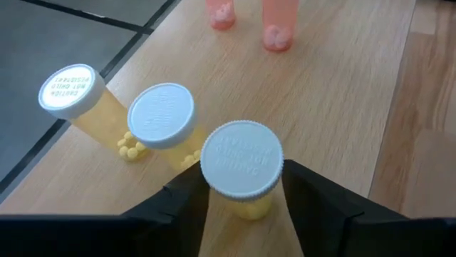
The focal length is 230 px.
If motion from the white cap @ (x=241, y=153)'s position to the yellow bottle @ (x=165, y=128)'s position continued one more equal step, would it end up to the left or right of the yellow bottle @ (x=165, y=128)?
left

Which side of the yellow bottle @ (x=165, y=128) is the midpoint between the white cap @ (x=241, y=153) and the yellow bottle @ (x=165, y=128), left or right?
right

